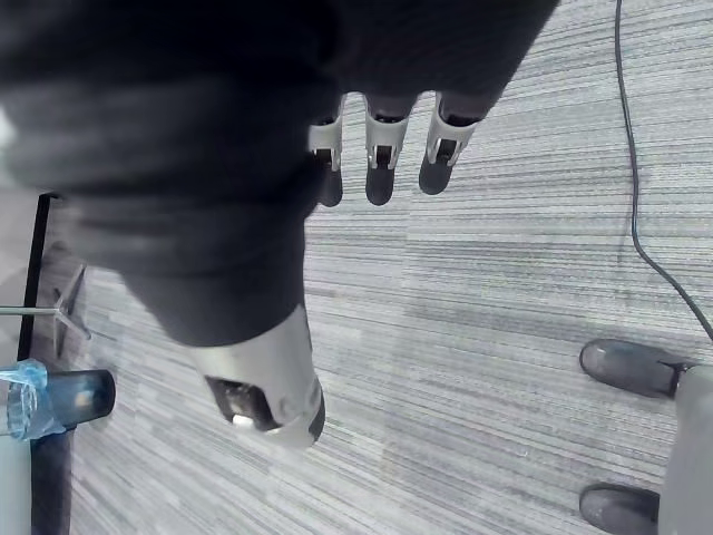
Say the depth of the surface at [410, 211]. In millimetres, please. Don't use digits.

six hundred fifty-two millimetres

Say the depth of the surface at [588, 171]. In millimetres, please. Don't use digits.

five hundred three millimetres

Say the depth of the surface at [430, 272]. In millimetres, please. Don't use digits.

six hundred seventeen millimetres

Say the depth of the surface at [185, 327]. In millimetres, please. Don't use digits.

sixty-six millimetres

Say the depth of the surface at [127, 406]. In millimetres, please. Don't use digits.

one thousand two hundred two millimetres

